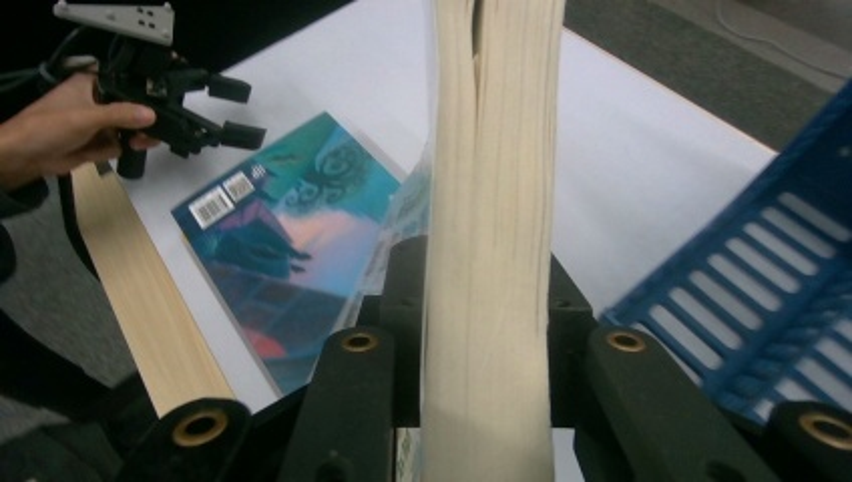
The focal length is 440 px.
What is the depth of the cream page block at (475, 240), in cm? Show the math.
Physical size ≈ 2.1 cm
Edges: (428, 239), (549, 242)
Size in the image = √((549 - 428)² + (242 - 239)²) = 121 px
Distance = focal length · physical size / size in the image = 440 · 2.1 / 121 = 7.6 cm
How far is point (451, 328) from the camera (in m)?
0.074
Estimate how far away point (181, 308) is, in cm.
40.4
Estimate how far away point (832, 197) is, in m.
0.354
